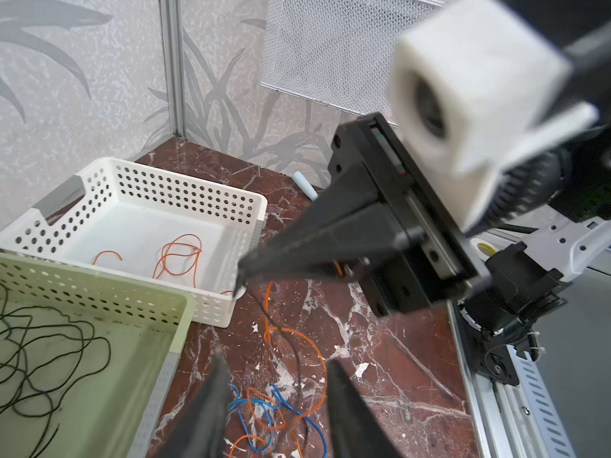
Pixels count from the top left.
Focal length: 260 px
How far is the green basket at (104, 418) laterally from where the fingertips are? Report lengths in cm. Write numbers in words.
Eighteen centimetres left
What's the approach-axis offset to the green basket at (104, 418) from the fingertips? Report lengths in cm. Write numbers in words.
Nine centimetres
